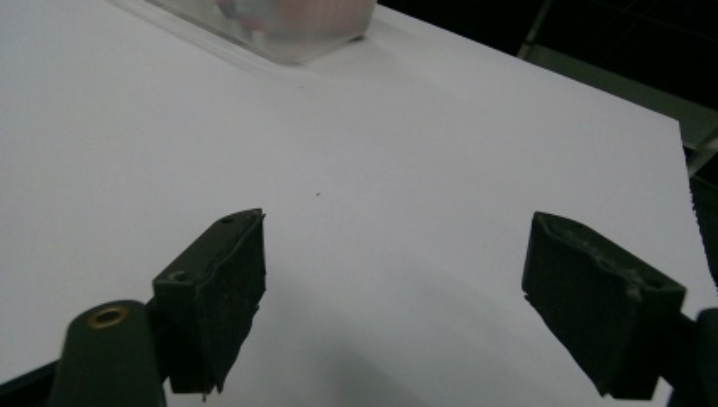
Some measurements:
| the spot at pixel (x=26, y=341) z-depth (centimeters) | 12.0 |
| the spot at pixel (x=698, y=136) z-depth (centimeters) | 131.7 |
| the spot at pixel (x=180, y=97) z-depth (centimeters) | 23.3 |
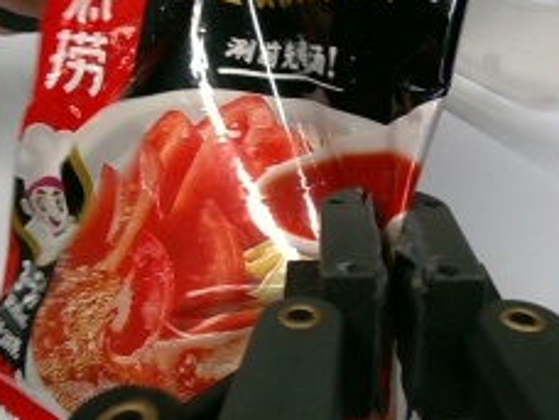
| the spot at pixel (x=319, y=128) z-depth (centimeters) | 12.2 |
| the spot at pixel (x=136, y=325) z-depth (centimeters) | 12.0 |
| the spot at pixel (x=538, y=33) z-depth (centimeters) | 21.2 |
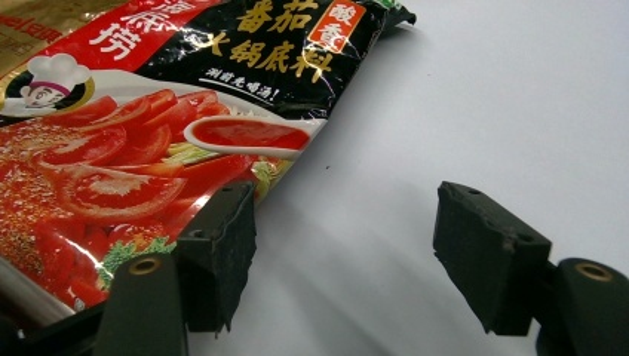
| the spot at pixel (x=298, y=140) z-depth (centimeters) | 12.5 |
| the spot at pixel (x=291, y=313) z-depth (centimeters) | 11.3 |
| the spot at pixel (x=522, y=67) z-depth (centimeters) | 17.8 |
